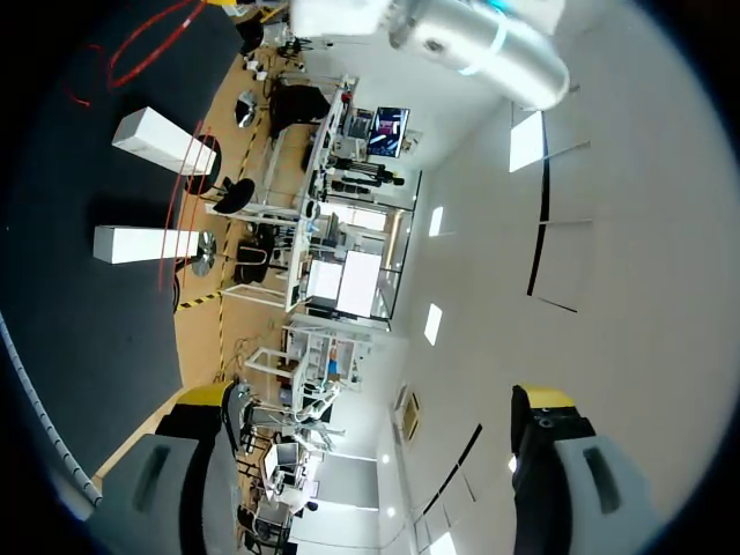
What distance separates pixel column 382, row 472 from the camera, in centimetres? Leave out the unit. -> 430.9
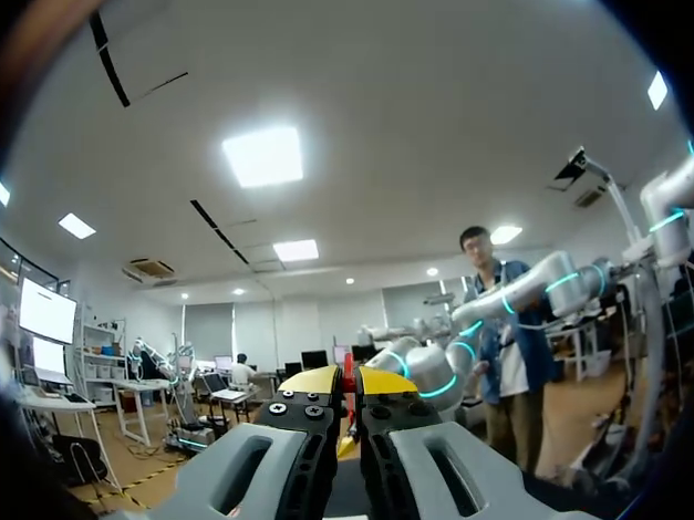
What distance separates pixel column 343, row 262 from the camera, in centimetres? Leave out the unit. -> 407.2
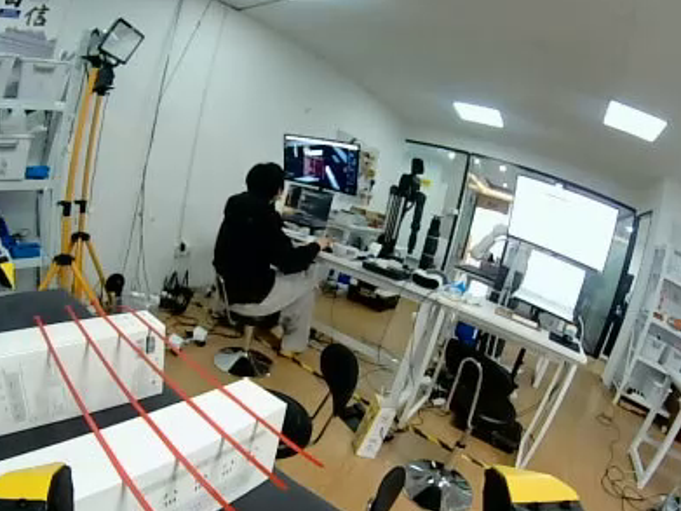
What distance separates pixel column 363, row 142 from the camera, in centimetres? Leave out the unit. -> 506.2
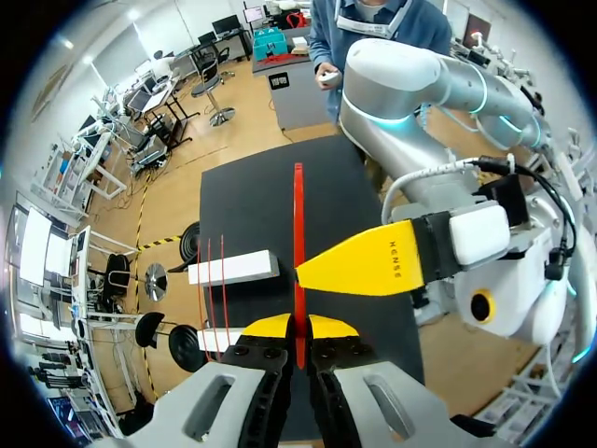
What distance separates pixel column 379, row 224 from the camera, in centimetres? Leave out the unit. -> 64.4
